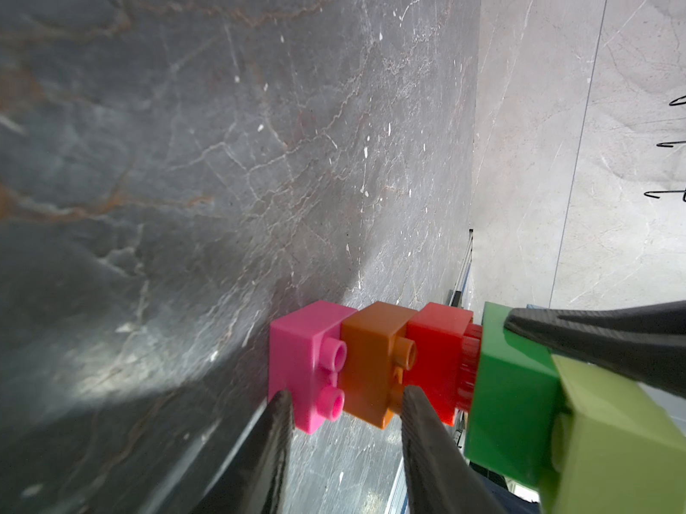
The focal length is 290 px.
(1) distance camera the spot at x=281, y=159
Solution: 3.7 in
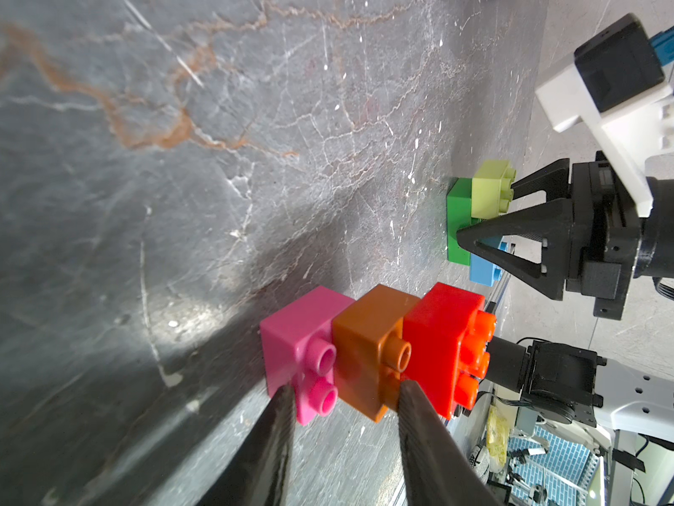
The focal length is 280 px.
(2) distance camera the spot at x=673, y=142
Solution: 5.3 in
